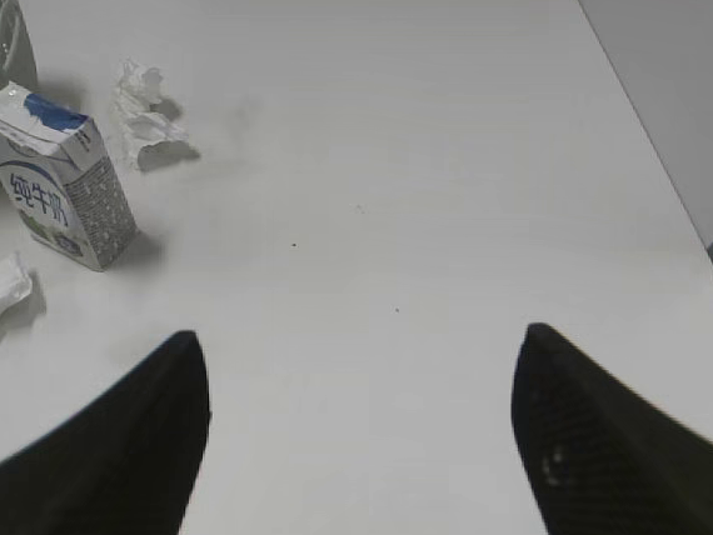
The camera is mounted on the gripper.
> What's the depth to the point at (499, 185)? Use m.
Approx. 0.471 meters
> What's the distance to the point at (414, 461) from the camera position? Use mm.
Approx. 347 millimeters
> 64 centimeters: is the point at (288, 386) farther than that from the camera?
No
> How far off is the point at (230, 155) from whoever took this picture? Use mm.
Approx. 505 millimeters
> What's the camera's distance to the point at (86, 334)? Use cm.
Approx. 41.0 centimeters
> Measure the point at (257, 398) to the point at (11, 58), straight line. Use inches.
Approx. 11.7 inches
